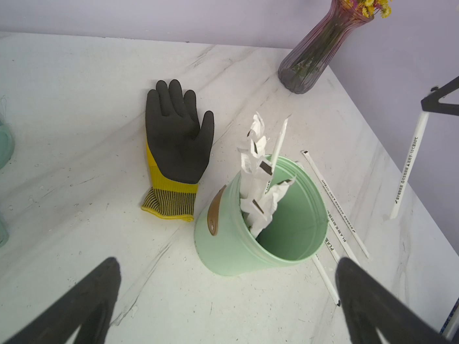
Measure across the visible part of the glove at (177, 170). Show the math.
Real size ≈ 21.9 cm
Opposite edges: (175, 218), (181, 89)
Apparent size = √((181 - 175)² + (218 - 89)²) = 129 px
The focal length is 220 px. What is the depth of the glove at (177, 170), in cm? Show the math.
Distance from the camera = focal length · real size / apparent size = 220 · 21.9 / 129 = 37.3 cm
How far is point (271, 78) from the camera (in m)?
0.582
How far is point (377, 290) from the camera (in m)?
0.075
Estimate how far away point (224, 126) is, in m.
0.443
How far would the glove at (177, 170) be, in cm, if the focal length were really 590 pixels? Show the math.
Distance from the camera = focal length · real size / apparent size = 590 · 21.9 / 129 = 100.2 cm
